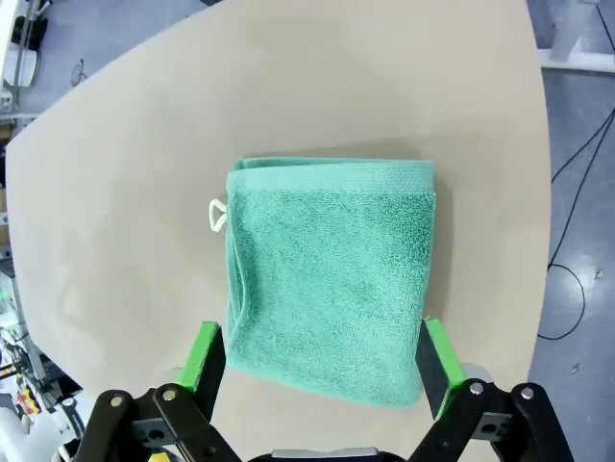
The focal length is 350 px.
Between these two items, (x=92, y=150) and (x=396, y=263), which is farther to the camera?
(x=92, y=150)

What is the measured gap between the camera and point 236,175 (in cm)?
28.0

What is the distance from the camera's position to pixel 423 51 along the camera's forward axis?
8.62 inches

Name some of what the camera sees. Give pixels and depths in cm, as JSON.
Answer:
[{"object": "green towel", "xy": [332, 269], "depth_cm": 25.0}]

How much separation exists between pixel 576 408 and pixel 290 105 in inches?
50.74

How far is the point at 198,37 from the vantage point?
315mm

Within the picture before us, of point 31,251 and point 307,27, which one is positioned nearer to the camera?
point 307,27

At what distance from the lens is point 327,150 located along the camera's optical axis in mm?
267

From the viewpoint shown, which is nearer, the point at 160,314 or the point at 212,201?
the point at 212,201

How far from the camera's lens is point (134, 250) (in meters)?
0.408

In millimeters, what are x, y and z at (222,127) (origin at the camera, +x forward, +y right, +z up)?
(312, -81, 104)

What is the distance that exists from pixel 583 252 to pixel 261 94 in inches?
40.02

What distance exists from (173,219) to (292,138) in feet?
0.553

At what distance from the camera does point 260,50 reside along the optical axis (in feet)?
0.922

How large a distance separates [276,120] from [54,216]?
527 mm

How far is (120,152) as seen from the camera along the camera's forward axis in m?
0.398

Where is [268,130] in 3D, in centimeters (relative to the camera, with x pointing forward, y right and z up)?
(28.8, -3.4, 9.1)

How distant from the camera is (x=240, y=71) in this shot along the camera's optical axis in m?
0.294
